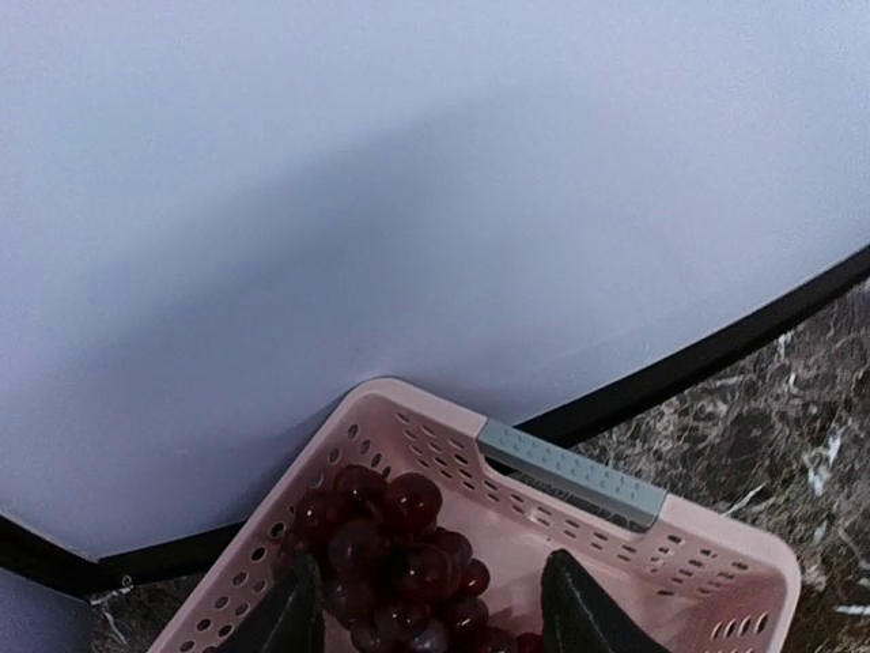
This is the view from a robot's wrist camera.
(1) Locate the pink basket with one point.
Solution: (408,408)
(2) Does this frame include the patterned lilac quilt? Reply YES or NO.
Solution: NO.
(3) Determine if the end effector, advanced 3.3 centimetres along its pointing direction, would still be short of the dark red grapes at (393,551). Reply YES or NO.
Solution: YES.
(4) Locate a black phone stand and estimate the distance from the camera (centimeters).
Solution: I can't find the black phone stand in this picture.
